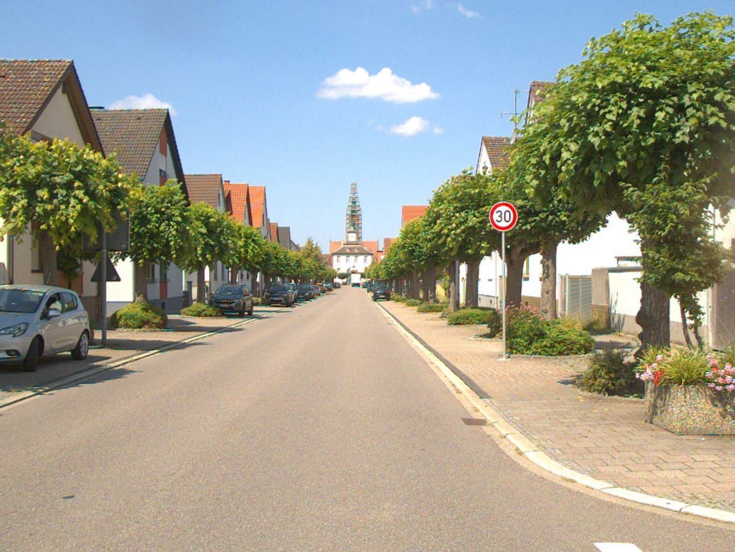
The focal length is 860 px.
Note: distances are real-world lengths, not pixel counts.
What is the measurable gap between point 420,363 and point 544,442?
9.86m

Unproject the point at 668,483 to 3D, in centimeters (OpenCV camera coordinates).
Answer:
(249, 164, 708)

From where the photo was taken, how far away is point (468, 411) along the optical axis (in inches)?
461

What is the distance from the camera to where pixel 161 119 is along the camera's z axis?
4654 cm

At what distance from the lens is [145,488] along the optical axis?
682 centimetres

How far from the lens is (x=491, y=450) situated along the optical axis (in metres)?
8.73

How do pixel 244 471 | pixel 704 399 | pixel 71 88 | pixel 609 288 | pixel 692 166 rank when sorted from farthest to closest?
pixel 71 88 > pixel 609 288 > pixel 692 166 > pixel 704 399 > pixel 244 471

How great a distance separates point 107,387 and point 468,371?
266 inches

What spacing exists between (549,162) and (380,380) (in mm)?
5593

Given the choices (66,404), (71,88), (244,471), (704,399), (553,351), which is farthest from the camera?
(71,88)

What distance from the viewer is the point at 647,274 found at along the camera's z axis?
958cm

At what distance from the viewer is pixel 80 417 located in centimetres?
1144

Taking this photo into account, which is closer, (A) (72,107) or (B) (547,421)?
(B) (547,421)

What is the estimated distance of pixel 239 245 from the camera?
50.9 m

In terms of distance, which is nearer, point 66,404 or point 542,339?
point 66,404

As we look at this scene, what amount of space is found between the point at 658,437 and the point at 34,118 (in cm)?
2373

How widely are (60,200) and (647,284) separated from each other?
1437 centimetres

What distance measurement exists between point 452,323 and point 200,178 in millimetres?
38840

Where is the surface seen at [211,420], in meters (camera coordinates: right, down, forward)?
(-1.89, 1.66, 10.49)

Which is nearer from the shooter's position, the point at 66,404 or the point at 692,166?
the point at 692,166

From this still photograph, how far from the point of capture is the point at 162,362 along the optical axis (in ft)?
65.4

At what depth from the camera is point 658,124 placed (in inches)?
387

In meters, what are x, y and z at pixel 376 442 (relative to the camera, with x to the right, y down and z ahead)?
(0.10, 1.65, 8.97)
